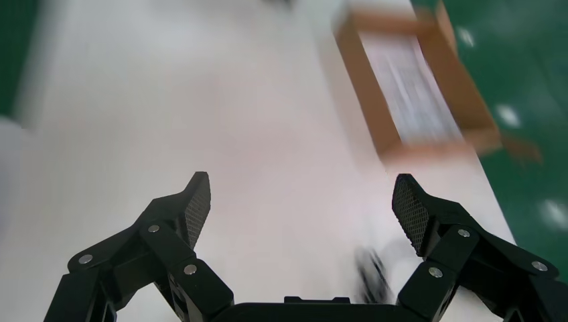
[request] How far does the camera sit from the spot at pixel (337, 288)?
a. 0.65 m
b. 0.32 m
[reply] b.
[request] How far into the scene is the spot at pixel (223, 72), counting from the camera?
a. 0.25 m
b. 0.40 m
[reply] b.
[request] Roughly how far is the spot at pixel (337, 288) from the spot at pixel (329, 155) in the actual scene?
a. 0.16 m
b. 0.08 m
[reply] a.
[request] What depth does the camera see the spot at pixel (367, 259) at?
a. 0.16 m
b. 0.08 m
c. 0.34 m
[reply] c.
